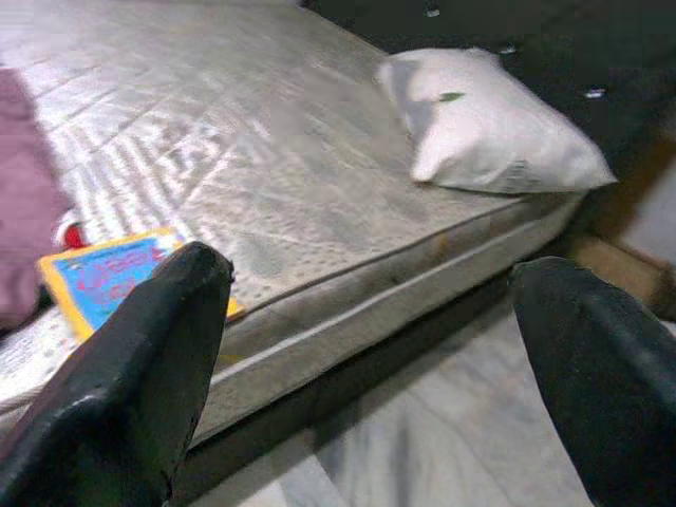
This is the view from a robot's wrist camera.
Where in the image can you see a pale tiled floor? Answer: x=443, y=421
